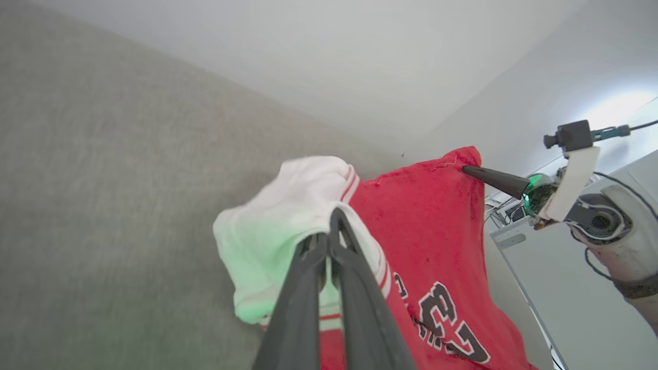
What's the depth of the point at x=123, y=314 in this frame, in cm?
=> 13.8 cm
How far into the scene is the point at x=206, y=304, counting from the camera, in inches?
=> 6.4 in
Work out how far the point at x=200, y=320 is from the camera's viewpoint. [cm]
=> 15.7 cm
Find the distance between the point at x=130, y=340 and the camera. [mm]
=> 133 mm
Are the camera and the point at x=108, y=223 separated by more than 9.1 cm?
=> yes
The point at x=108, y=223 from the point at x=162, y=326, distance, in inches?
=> 2.9 in
